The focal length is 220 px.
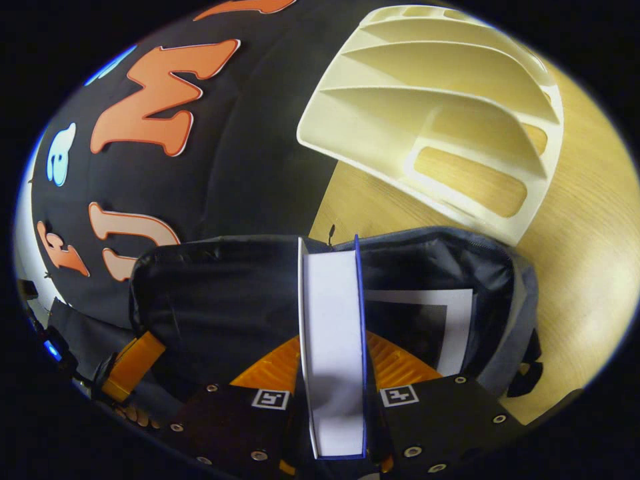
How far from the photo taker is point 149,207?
1.379 feet

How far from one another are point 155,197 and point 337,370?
0.571 meters

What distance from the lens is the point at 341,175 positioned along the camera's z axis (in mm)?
537

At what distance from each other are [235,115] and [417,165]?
1.333 feet

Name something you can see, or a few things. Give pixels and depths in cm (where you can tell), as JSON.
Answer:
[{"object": "schoolbag", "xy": [432, 267]}, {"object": "book", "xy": [333, 347], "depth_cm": 10.7}, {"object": "white bookshelf", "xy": [432, 113], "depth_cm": 24.0}, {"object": "wooden tabletop", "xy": [585, 267]}]

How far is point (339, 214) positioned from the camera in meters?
0.532

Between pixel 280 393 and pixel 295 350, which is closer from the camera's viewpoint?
pixel 280 393

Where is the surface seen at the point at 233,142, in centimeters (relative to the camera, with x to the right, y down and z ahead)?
(-20.3, -25.9, 42.1)

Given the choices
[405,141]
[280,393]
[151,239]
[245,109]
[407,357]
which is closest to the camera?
[280,393]

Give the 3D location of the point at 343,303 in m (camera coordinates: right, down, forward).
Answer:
(0.014, 0.042, 0.119)

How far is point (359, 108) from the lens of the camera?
23.2 centimetres

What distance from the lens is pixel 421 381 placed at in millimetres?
73

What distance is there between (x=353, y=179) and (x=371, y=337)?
434mm

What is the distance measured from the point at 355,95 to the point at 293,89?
0.280m

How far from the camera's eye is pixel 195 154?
0.398 meters

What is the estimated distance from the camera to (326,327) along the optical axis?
4.48 inches

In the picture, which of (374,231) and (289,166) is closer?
(374,231)

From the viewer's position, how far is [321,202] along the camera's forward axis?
61.8cm
